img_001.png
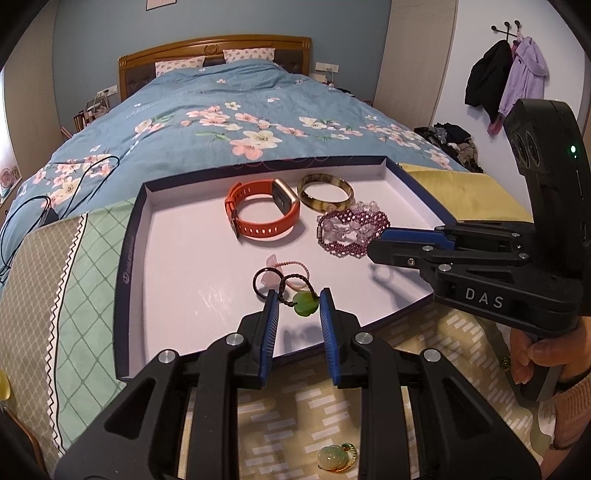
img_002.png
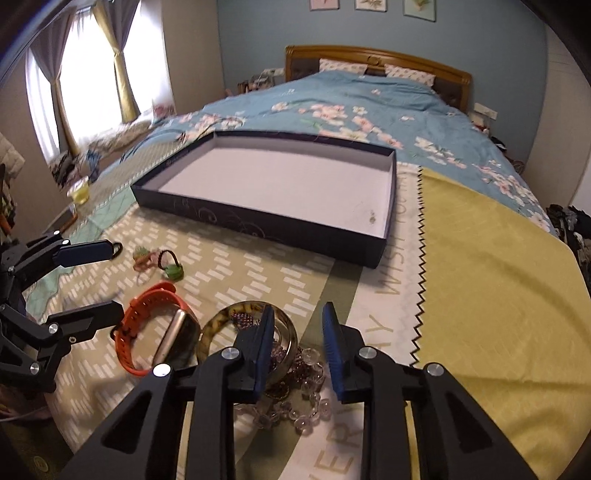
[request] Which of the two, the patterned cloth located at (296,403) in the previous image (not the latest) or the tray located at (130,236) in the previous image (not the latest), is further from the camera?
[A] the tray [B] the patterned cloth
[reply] [A] the tray
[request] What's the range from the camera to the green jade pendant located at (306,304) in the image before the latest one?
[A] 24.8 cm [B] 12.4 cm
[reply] [B] 12.4 cm
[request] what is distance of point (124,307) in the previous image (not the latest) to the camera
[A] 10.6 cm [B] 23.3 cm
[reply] [A] 10.6 cm
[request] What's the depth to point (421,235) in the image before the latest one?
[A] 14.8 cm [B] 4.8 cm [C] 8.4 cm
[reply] [A] 14.8 cm
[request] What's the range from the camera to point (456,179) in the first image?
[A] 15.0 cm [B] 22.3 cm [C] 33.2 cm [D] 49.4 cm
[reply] [C] 33.2 cm
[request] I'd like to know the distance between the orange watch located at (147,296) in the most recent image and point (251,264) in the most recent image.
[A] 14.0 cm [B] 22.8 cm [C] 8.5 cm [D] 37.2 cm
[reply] [C] 8.5 cm
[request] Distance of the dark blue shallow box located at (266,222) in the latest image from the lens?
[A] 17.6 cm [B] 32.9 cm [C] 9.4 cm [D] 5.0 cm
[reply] [A] 17.6 cm
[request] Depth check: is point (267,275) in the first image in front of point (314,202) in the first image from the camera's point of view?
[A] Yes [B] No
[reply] [A] Yes
